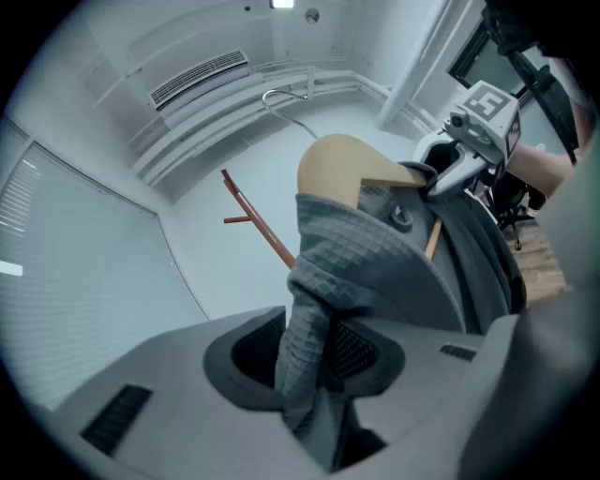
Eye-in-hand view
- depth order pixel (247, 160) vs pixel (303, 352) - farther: pixel (247, 160)
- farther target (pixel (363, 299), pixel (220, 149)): pixel (220, 149)
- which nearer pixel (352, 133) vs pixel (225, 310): pixel (225, 310)
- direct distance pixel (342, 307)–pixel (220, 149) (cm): 160.8
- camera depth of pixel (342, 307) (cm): 8.2
